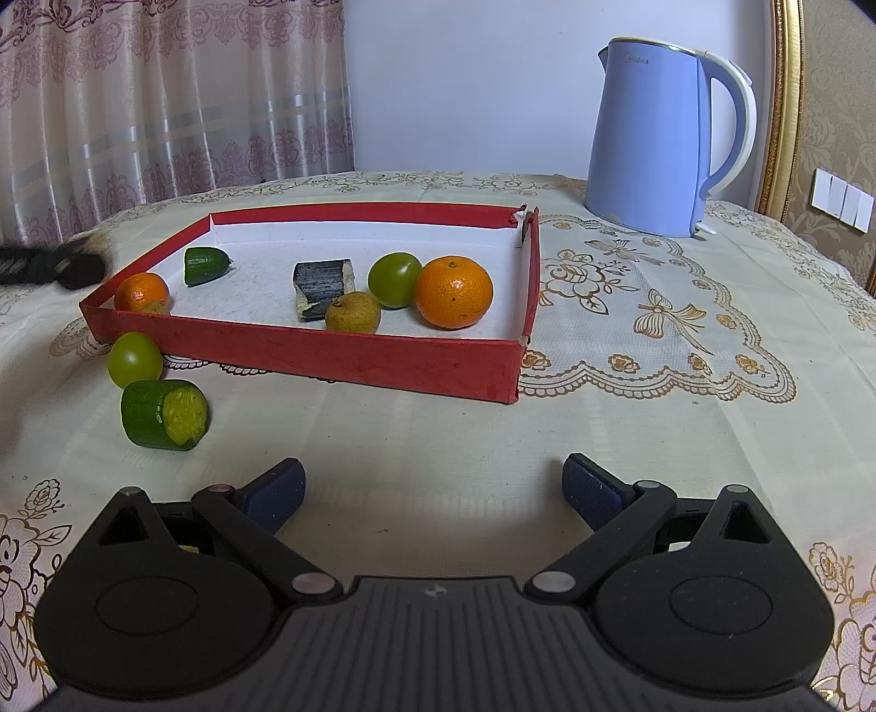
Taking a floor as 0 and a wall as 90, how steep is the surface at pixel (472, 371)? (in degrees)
87 deg
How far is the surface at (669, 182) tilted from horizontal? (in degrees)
85 deg
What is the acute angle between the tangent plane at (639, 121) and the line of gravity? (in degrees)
6 deg
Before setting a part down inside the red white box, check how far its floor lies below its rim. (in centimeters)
3.1 centimetres
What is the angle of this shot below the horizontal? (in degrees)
37 deg
